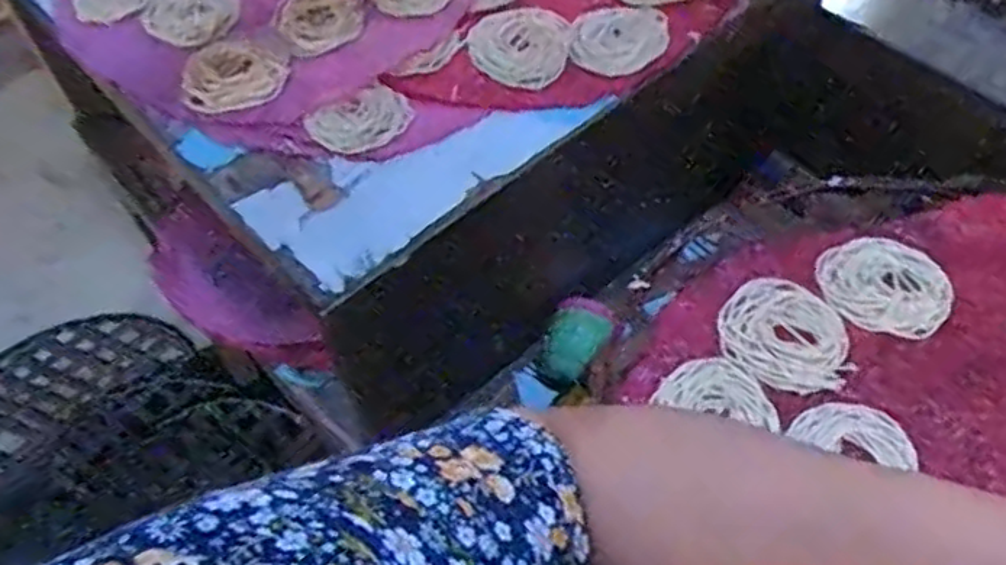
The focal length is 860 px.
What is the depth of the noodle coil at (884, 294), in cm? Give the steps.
Edges: (815, 262), (952, 308)
True span ≈ 9.4 cm
Span in pixels = sqrt((952 - 815)^2 + (308 - 262)^2) = 145 px
Depth = focal length * true span / span in pixels = 860 * 9.4 / 145 = 55.8 cm
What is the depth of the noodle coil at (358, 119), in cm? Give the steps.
Edges: (314, 141), (408, 101)
True span ≈ 7.4 cm
Span in pixels = sqrt((408 - 314)^2 + (141 - 101)^2) = 102 px
Depth = focal length * true span / span in pixels = 860 * 7.4 / 102 = 62.4 cm
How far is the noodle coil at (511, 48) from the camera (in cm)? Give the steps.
Edges: (466, 43), (569, 43)
True span ≈ 8.0 cm
Span in pixels = 569 - 466 = 103 px
Depth = focal length * true span / span in pixels = 860 * 8.0 / 103 = 66.8 cm
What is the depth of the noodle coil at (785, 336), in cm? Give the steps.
Edges: (718, 337), (849, 337)
True span ≈ 8.3 cm
Span in pixels = 849 - 718 = 131 px
Depth = focal length * true span / span in pixels = 860 * 8.3 / 131 = 54.5 cm
